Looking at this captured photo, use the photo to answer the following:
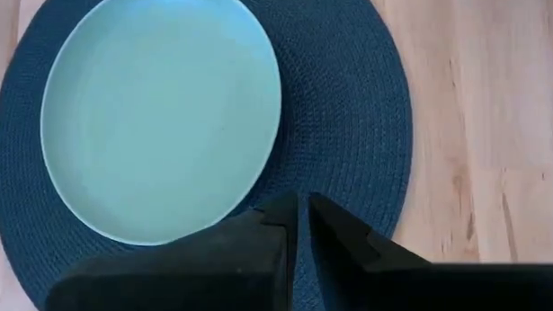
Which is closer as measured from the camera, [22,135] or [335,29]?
[335,29]

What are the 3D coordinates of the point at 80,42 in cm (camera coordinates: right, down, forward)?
(-16.2, -9.3, 23.9)

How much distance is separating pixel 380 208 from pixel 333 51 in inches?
4.61

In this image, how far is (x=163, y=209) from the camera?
8.78 inches

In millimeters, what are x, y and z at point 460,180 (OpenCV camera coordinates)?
(120, 16, 188)

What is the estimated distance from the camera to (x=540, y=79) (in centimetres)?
18.2

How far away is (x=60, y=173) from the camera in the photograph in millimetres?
228

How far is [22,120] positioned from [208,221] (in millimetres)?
230

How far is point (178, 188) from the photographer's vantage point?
0.225 meters

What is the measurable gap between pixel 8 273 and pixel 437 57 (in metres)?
0.405

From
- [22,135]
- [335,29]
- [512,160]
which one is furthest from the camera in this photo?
[22,135]

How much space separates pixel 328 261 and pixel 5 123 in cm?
35.3

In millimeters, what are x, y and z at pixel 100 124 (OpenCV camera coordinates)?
(-149, -26, 246)

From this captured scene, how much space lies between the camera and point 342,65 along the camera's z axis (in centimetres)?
21.2

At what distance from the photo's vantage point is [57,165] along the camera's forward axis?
9.01 inches

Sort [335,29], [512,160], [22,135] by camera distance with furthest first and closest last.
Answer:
1. [22,135]
2. [335,29]
3. [512,160]

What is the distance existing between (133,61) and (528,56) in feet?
0.952

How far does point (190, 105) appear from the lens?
9.12 inches

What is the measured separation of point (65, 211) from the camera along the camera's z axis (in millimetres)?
258

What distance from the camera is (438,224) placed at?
18.9 cm

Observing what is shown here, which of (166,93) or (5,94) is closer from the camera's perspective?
(166,93)

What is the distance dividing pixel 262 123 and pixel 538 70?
0.181 metres

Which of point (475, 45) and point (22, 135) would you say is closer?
point (475, 45)
